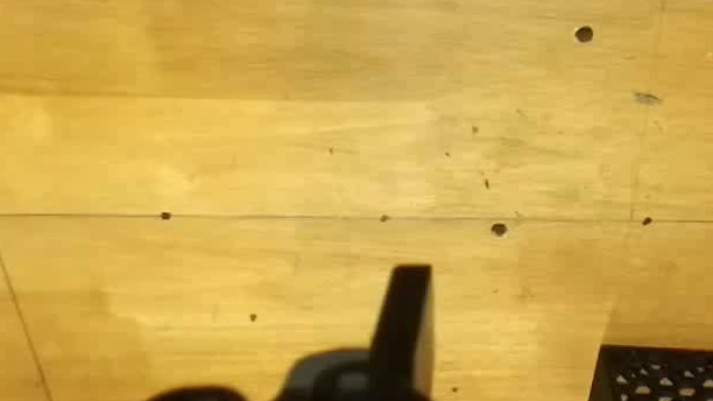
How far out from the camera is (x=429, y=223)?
0.517 m

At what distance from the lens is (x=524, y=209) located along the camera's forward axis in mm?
505

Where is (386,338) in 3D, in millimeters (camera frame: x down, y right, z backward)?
(21, 5, -130)

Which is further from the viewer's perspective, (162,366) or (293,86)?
(162,366)

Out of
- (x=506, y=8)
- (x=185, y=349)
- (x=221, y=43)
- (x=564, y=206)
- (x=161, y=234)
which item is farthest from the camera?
(x=185, y=349)

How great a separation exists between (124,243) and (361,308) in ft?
0.485

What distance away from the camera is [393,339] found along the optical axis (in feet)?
0.424

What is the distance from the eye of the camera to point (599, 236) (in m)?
0.510

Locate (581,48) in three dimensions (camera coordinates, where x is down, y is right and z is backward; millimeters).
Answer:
(-82, 121, -447)

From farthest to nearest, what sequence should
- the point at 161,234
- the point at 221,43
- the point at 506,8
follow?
1. the point at 161,234
2. the point at 221,43
3. the point at 506,8

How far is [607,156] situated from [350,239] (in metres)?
0.163

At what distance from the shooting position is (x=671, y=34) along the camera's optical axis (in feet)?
1.435

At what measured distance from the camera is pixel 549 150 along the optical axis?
482 millimetres

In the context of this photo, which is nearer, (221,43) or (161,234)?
(221,43)

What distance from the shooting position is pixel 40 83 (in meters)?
0.494

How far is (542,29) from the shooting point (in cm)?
44.4

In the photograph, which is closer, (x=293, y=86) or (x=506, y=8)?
(x=506, y=8)

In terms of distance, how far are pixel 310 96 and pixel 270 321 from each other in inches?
6.44

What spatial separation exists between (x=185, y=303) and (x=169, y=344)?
37mm

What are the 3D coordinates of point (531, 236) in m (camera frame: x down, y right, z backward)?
(0.022, 0.107, -0.515)

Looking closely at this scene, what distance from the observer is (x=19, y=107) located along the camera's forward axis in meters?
0.503

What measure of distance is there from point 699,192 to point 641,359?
12.8 cm

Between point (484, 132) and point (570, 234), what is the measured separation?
0.090 meters
